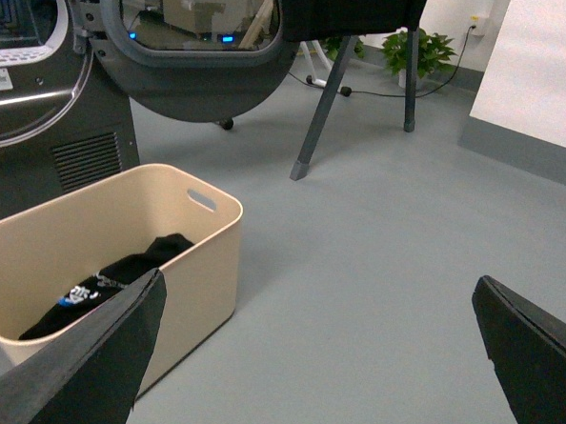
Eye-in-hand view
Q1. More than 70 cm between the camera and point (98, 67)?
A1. yes

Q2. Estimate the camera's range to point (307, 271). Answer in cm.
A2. I'd say 87.3 cm.

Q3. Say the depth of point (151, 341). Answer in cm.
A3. Its depth is about 9.1 cm.

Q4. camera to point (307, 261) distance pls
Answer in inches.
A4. About 35.5 in.

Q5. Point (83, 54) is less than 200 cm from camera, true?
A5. yes

